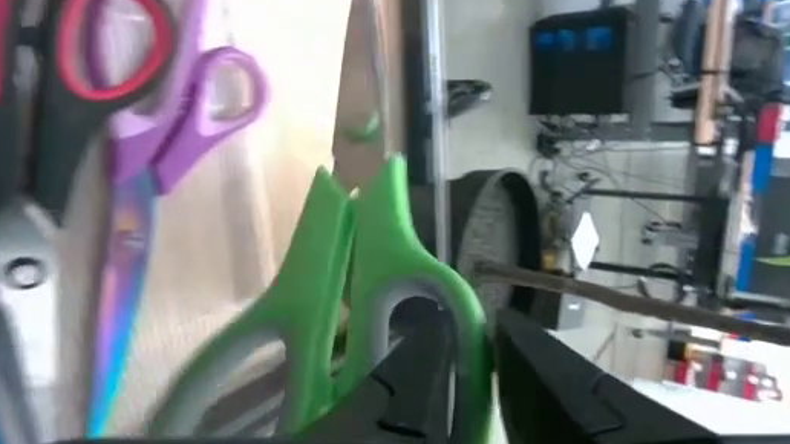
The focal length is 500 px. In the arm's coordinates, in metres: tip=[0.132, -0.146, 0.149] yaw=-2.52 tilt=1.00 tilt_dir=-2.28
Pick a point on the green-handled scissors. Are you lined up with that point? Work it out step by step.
Green-handled scissors: at (392, 271)
Spot straight below the gripper: (124, 261)
Offset right in the image: about -0.006 m, after correcting for the viewing angle (in raw pixels, the point is right of the landing spot)
Offset up in the image: about 0.013 m
Image right, in the arm's axes = (cos(yaw), sin(yaw)) = (cos(-2.52), sin(-2.52)) = (-0.813, -0.582)
Image up, in the arm's axes = (-sin(yaw), cos(yaw)) = (0.582, -0.813)
Move = offset right * image right + offset up * image up = -0.006 * (-0.813, -0.582) + 0.013 * (0.582, -0.813) = (0.012, -0.007) m
Target = tip + move = (0.132, -0.146) + (0.012, -0.007) = (0.144, -0.153) m
Length of the move = sqrt(0.012^2 + (-0.007)^2) = 0.014 m
Lined up (within 0.02 m)? 0.014 < 0.02, so yes
